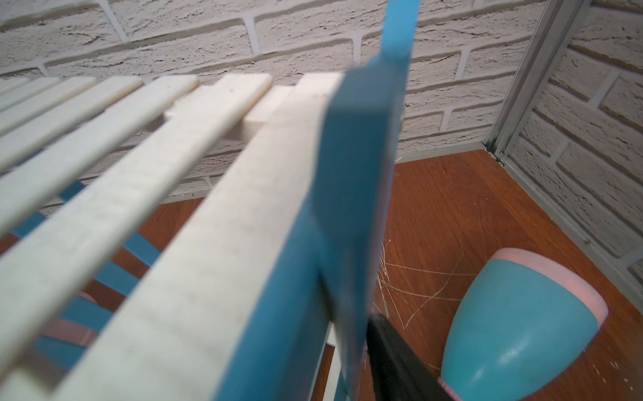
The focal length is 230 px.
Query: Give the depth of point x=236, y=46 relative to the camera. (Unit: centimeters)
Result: I'd say 32.6 centimeters.
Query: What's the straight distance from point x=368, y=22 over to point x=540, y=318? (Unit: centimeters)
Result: ~36.9 centimeters
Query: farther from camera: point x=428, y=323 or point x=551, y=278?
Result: Point x=428, y=323 is farther.
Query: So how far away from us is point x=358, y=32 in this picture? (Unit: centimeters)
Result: Point x=358, y=32 sits about 33.7 centimeters away.
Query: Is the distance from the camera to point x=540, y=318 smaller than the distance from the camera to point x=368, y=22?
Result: yep
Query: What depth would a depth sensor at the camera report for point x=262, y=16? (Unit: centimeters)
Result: Depth: 30.8 centimeters.
